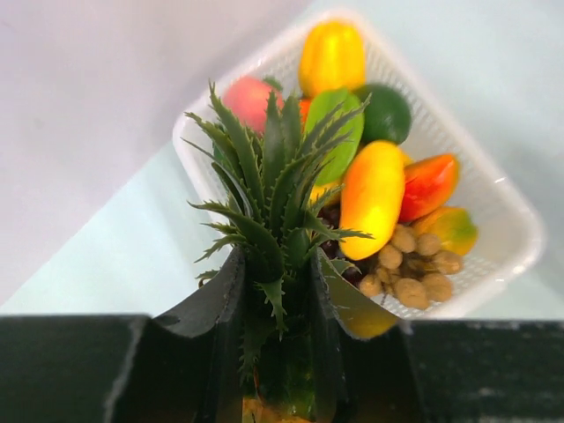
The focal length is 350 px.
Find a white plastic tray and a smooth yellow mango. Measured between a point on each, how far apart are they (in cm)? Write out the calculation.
White plastic tray: at (509, 246), depth ≈ 32.3 cm
Smooth yellow mango: at (374, 180), depth ≈ 32.2 cm
Difference in the image plane ≈ 14.3 cm
Depth difference = 32.3 − 32.2 = 0.1 cm
Straight-line distance = √(difference in the image plane² + depth difference²) = √(14.3² + 0.1²) = 14.3 cm
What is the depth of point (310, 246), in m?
0.129
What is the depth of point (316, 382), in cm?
10.3
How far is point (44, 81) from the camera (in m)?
0.352
